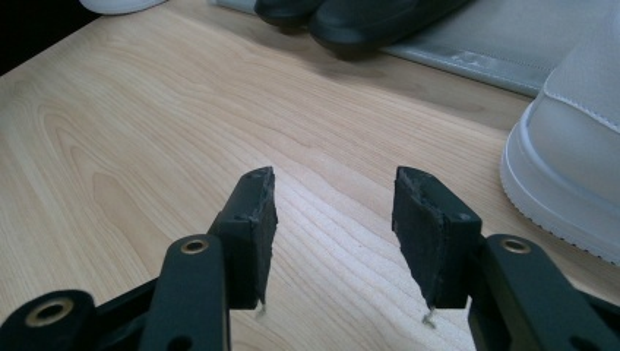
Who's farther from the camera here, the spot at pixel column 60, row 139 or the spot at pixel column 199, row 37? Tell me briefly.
the spot at pixel column 199, row 37
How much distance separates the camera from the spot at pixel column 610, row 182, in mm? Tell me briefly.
Approximately 126 mm.
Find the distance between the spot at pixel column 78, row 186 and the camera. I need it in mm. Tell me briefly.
Around 274 mm.
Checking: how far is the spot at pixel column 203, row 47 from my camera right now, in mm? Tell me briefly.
Roughly 364 mm.
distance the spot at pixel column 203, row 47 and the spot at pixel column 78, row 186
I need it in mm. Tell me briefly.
198 mm
